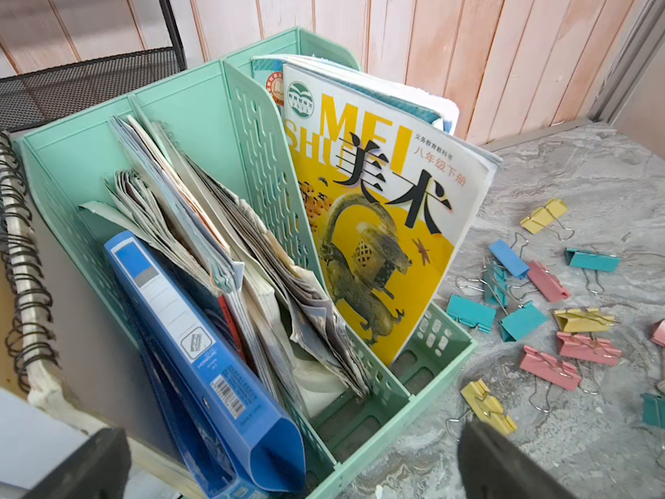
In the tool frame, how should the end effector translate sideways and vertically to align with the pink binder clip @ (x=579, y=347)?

Right: 30.8 centimetres; down: 18.0 centimetres

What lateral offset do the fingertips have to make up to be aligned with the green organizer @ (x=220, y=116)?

Left: 6.6 centimetres

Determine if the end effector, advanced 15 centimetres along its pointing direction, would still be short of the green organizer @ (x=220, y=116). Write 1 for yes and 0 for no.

1

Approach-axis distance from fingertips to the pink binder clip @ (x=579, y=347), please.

22.5 centimetres

